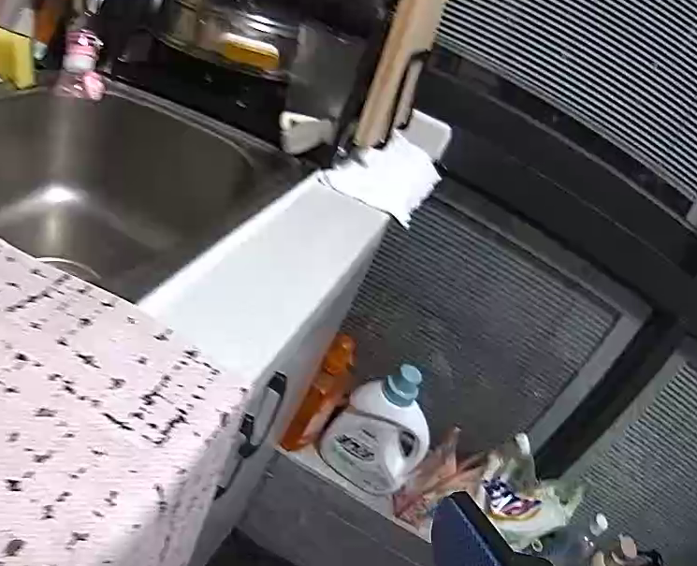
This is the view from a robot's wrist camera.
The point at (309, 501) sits 103.8 centimeters from the camera.
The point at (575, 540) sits 91.8 centimeters from the camera.
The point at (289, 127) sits 51.3 centimeters from the camera.
